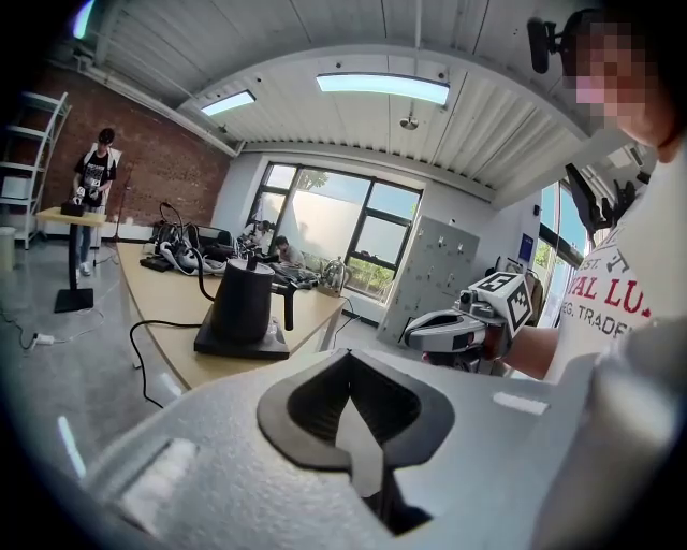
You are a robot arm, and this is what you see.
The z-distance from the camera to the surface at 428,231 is 1.97 m.
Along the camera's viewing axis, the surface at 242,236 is 2.90 m out.
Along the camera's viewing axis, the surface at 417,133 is 1.65 m out.
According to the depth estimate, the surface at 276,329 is 0.37 m from the camera.
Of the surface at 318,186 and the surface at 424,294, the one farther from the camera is the surface at 318,186.
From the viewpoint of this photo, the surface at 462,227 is 2.24 m away.
